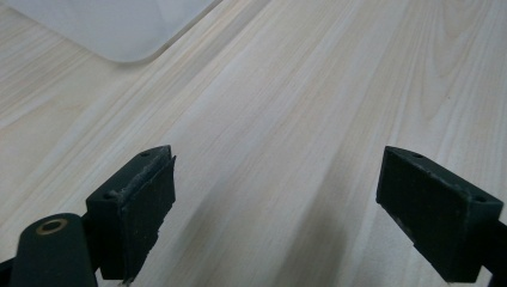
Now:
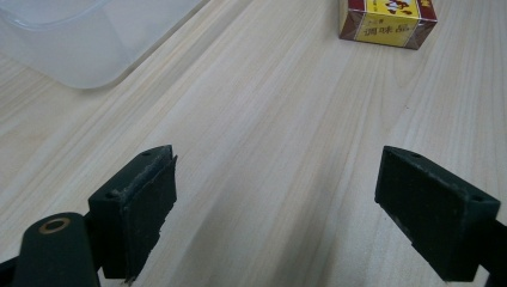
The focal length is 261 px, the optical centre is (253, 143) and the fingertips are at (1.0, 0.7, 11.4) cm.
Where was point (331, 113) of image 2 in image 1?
[370, 99]
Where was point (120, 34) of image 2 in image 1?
[162, 7]
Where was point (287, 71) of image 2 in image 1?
[324, 55]
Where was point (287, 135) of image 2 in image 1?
[325, 119]
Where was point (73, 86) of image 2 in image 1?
[111, 59]
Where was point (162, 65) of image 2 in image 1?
[197, 43]
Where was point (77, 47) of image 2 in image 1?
[122, 16]
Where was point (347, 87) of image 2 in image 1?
[386, 74]
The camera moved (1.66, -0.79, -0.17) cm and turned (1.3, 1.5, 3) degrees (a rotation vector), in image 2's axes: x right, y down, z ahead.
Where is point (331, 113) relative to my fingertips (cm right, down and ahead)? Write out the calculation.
Same point in image 1: (370, 99)
Lens distortion: small
Corrected for the turn = (370, 99) rotated by (-1.3, -1.5, -3) degrees = (359, 100)
Parallax in x = 359 − 331 = 28 px
Pixels from centre = 359 − 253 = 106 px
Depth = (focal length × move right − pixels from centre × move ahead) ÷ parallax = (261 × 1.66 − 106 × (-0.17)) ÷ 28 = (433.26 − (-18.02)) ÷ 28 = 451.28 ÷ 28 = 16.1 cm
Right of the camera = (x − centre x) × depth ÷ focal length = (331 − 253) × 16.1 ÷ 261 = 4.8 cm
Down from the camera = (y − centre y) × depth ÷ focal length = (113 − 143) × 16.1 ÷ 261 = -1.9 cm
From the fingertips = (right, down, depth) − fingertips = (4.8, -1.9, 16.1) − (1.0, 0.7, 11.4) = (3.8, -2.6, 4.7) cm
Between the fingers? no
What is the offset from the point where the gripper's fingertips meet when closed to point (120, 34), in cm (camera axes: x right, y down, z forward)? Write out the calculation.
Same point in image 1: (162, 7)
Lens distortion: small
Corrected for the turn = (162, 7) rotated by (-1.3, -1.5, -3) degrees = (148, 18)
Parallax in x = 148 − 120 = 28 px
Pixels from centre = 148 − 253 = -105 px
Depth = (focal length × move right − pixels from centre × move ahead) ÷ parallax = (261 × 1.66 − (-105) × (-0.17)) ÷ 28 = (433.26 − 17.85) ÷ 28 = 415.41 ÷ 28 = 14.8 cm
Right of the camera ≈ -7.7 cm
Down from the camera ≈ -6.3 cm
From the fingertips = (right, down, depth) − fingertips = (-7.7, -6.3, 14.8) − (1.0, 0.7, 11.4) = (-8.7, -7.0, 3.4) cm
Between the fingers? no
